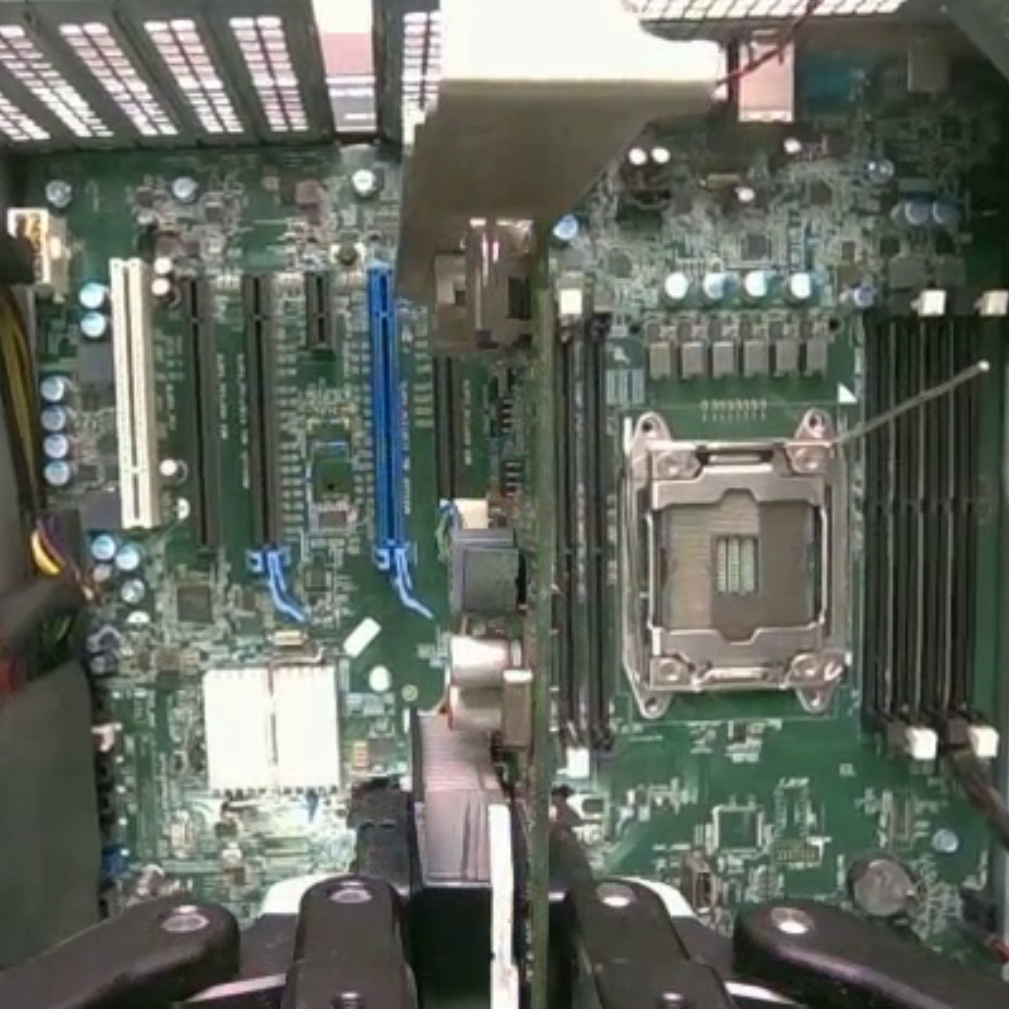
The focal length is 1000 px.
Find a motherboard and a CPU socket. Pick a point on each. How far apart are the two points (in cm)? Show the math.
Motherboard: at (347, 507), depth ≈ 33.3 cm
CPU socket: at (737, 555), depth ≈ 33.2 cm
Difference in the image plane ≈ 13.1 cm
Depth difference = 33.3 - 33.2 = 0.1 cm
Total distance = √(difference in the image plane² + depth difference²) = √(13.1² + 0.1²) = 13.1 cm
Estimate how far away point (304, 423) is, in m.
0.331
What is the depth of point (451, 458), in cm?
32.8
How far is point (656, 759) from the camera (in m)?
0.340
